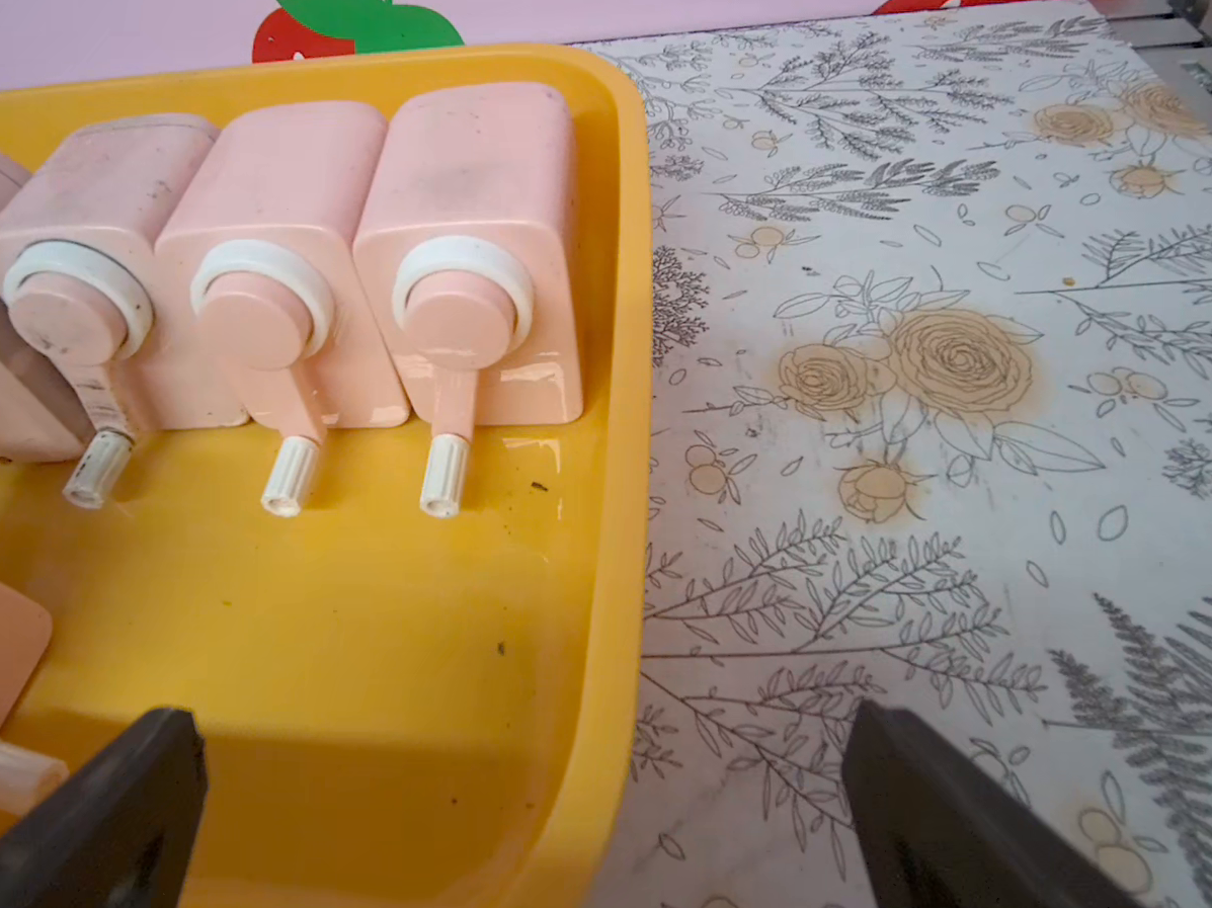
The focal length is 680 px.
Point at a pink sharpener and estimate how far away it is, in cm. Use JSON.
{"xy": [467, 213], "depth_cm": 16.1}
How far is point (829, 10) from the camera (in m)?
0.395
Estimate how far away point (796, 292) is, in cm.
24.1
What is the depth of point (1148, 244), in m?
0.230
